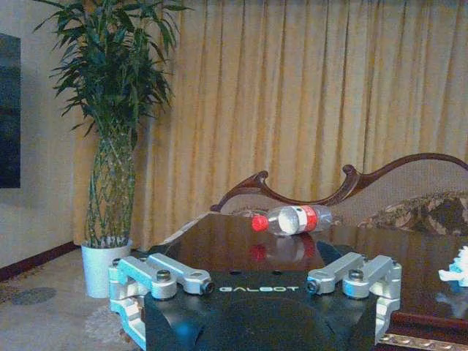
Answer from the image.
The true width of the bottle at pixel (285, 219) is 6.2 centimetres.
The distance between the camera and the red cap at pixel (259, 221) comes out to 57.5 centimetres.
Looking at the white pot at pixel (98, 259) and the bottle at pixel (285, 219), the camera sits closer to the bottle.
